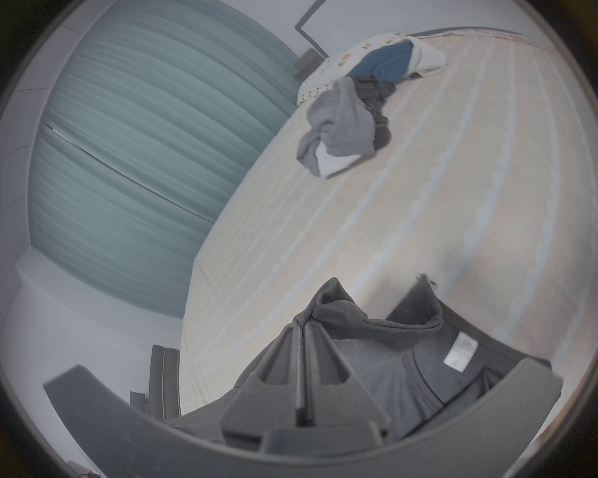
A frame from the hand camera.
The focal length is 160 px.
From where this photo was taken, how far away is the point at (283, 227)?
14.9 inches.

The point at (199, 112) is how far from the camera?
36.3 inches.

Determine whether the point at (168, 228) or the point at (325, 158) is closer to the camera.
The point at (325, 158).

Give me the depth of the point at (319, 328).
3.1 inches.

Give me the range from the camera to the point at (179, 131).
36.5 inches.

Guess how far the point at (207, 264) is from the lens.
32.2 inches.

